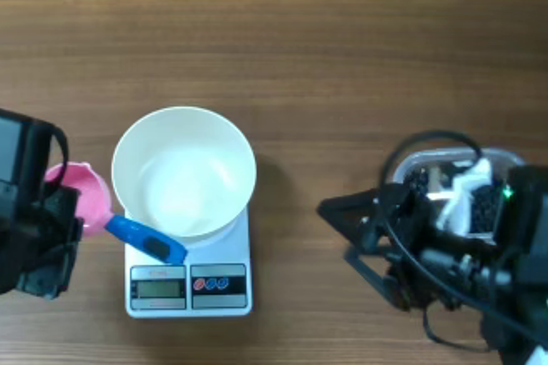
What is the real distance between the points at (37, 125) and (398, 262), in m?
0.322
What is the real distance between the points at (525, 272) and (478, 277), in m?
0.058
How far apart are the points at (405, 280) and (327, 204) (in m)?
0.103
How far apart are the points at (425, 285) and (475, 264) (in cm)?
4.9
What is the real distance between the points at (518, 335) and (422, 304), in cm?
15.7
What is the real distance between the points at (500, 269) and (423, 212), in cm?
7.9
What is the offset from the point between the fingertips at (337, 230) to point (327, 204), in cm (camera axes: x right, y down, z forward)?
-1.8, -2.2, -3.8
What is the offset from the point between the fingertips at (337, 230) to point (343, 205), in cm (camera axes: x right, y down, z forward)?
-0.5, -1.9, -5.0
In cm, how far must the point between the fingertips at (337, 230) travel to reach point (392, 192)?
9.5
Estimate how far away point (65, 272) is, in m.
0.679
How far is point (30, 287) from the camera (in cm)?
67.6
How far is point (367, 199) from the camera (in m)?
0.684
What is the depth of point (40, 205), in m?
0.659
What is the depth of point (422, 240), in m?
0.666
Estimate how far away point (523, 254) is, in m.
0.584
